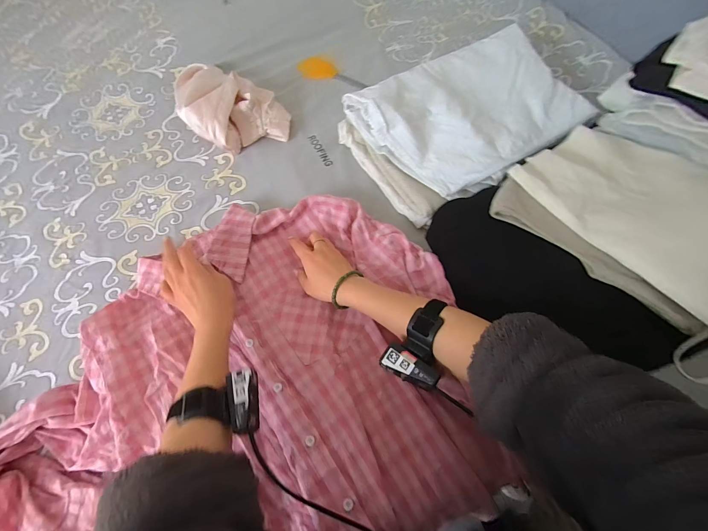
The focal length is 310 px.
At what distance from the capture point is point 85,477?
0.42m

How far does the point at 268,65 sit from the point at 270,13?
0.16m

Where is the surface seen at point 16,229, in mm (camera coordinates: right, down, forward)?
(-631, -67, 578)

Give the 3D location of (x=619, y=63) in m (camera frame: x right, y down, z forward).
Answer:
(0.533, -0.406, 0.620)

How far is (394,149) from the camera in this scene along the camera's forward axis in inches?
20.80

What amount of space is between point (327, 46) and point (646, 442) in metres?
0.85

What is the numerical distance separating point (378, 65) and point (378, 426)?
73.3 cm

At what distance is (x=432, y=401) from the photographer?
16.84 inches

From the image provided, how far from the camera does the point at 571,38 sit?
2.266ft

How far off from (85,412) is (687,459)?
61.1 centimetres

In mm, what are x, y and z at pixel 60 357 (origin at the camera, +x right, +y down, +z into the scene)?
(-470, 147, 494)

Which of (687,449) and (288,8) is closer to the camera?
(687,449)

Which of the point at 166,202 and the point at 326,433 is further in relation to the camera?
the point at 166,202

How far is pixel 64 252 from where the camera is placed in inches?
21.74

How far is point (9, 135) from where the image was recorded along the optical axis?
2.115 feet

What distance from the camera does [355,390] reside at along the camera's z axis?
452 mm

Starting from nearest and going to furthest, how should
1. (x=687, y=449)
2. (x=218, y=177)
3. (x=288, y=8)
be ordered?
(x=687, y=449), (x=218, y=177), (x=288, y=8)

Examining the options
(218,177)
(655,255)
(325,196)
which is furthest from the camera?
(218,177)

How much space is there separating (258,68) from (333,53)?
177 mm

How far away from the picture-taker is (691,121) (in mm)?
350

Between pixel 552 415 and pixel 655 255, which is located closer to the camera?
pixel 552 415

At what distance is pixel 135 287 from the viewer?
50.3 cm

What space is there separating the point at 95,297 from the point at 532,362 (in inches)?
25.56
